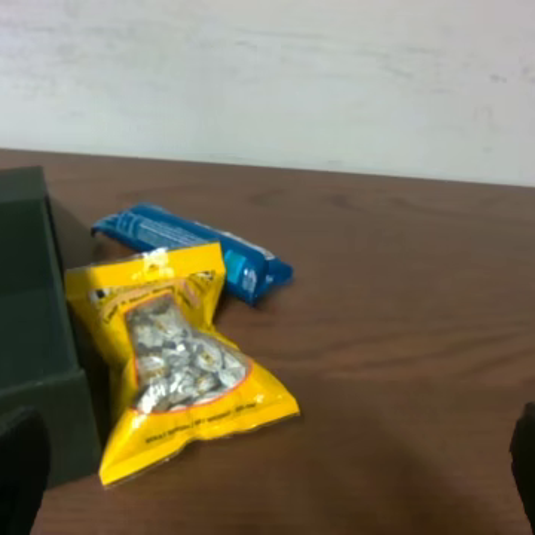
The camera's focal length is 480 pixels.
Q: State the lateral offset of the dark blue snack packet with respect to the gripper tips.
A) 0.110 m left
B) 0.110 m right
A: A
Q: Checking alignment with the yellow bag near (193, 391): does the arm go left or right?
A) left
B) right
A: A
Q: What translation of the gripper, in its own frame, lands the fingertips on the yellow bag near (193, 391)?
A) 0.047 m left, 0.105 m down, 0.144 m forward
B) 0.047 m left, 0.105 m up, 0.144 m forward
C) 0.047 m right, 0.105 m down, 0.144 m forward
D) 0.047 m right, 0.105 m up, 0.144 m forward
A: A
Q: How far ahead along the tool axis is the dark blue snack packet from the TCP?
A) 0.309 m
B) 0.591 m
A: A
